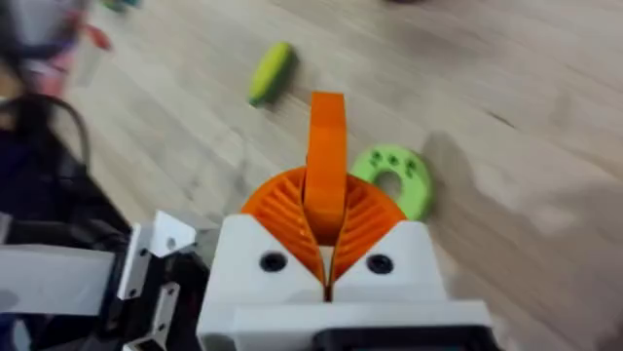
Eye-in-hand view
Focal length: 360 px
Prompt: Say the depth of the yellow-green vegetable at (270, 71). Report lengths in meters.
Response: Close to 0.461 meters.

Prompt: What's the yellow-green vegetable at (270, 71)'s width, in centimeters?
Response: 4.4 centimeters

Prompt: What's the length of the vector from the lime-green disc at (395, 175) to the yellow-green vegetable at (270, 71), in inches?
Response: My estimate is 8.3 inches.

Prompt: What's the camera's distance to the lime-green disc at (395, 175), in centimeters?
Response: The lime-green disc at (395, 175) sits about 39.3 centimeters away.

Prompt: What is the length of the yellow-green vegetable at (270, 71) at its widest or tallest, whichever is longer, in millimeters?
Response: That's around 88 millimeters.

